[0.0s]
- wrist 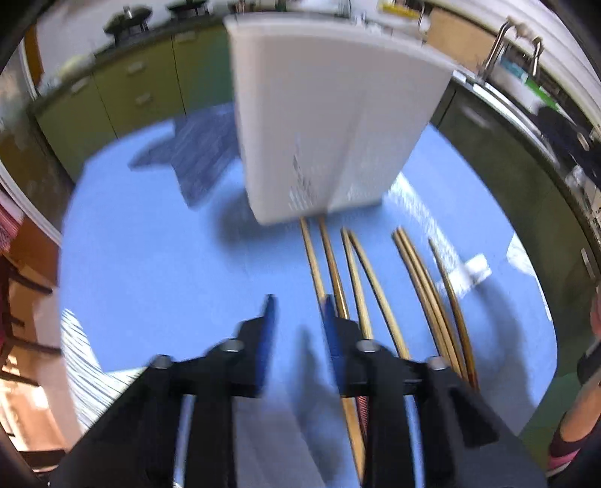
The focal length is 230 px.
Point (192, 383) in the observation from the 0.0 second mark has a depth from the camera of 6 cm.
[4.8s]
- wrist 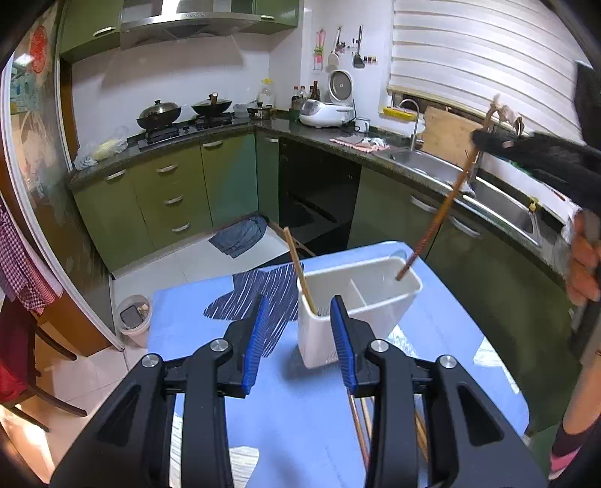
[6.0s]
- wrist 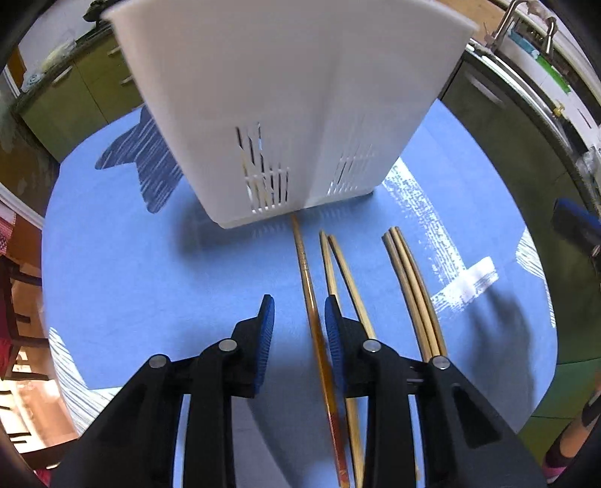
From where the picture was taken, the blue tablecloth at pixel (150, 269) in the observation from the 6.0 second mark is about 15 cm away.
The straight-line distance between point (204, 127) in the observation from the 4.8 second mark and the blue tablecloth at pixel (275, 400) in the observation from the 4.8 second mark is 159 cm.
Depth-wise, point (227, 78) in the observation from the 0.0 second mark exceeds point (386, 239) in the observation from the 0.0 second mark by 100 cm.
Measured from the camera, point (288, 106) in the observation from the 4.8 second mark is 174 cm away.
